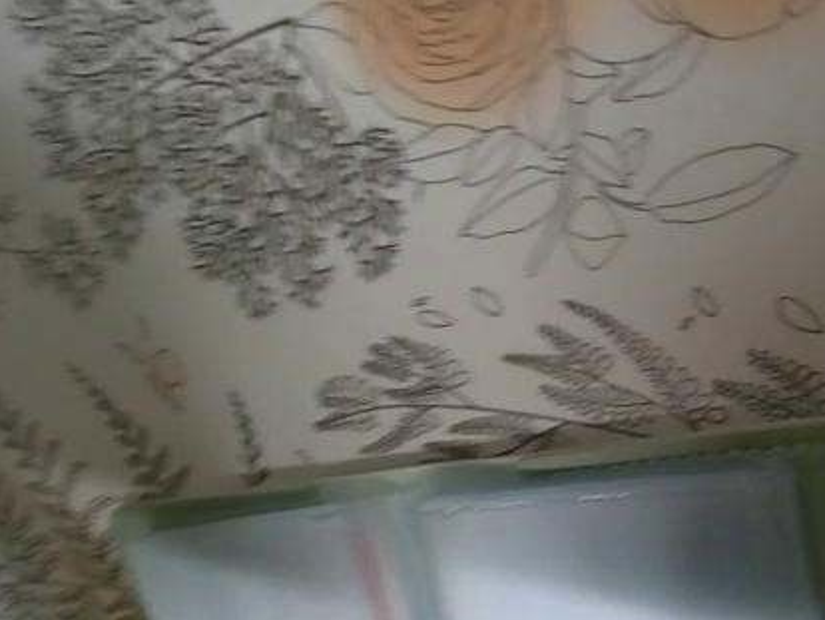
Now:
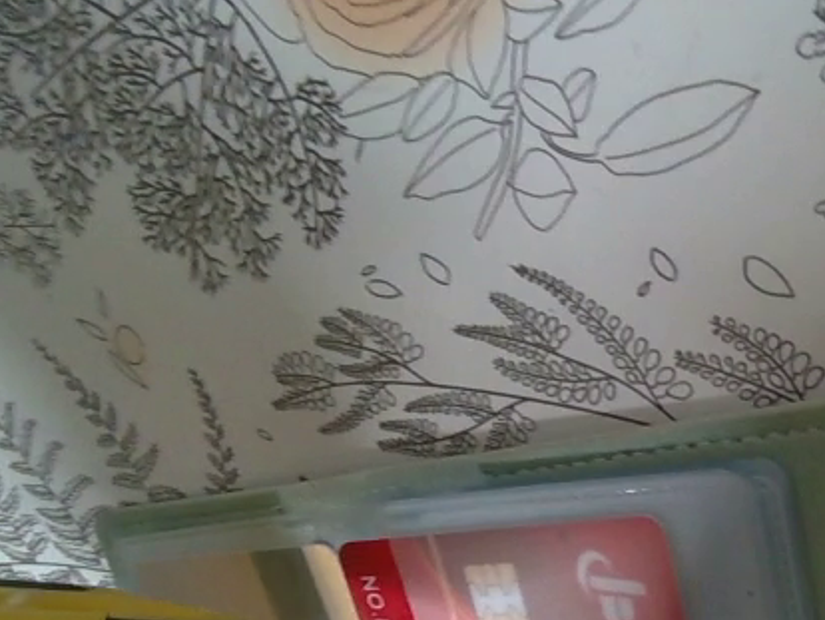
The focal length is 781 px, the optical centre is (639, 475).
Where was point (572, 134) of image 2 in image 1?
[625, 185]
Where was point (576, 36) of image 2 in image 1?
[632, 100]
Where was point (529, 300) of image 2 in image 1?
[576, 331]
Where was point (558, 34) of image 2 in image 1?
[615, 98]
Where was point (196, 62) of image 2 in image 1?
[262, 108]
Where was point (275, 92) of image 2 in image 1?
[338, 138]
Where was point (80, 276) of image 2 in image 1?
[122, 301]
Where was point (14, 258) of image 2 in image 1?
[54, 282]
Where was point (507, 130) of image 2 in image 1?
[563, 179]
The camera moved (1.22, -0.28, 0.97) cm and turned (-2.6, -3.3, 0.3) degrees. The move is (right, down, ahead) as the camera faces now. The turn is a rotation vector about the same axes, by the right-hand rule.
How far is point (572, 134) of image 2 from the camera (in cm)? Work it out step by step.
In image 1: (625, 185)
Lens distortion: small
With the camera's turn undone = (625, 185) rotated by (2.6, 3.3, -0.3) degrees = (669, 144)
Parallax in x = 669 - 572 = 97 px
Pixels from centre = 669 - 639 = 30 px
Depth = (focal length * move right - pixels from centre * move ahead) / parallax = (781 * 1.22 - 30 * 0.97) / 97 = (952.82 - 29.1) / 97 = 923.72 / 97 = 9.5 cm
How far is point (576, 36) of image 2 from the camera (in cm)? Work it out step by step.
In image 1: (632, 100)
Lens distortion: small
With the camera's turn undone = (632, 100) rotated by (2.6, 3.3, -0.3) degrees = (675, 55)
Parallax in x = 675 - 576 = 99 px
Pixels from centre = 675 - 639 = 36 px
Depth = (focal length * move right - pixels from centre * move ahead) / parallax = (781 * 1.22 - 36 * 0.97) / 99 = (952.82 - 34.92) / 99 = 917.9 / 99 = 9.3 cm
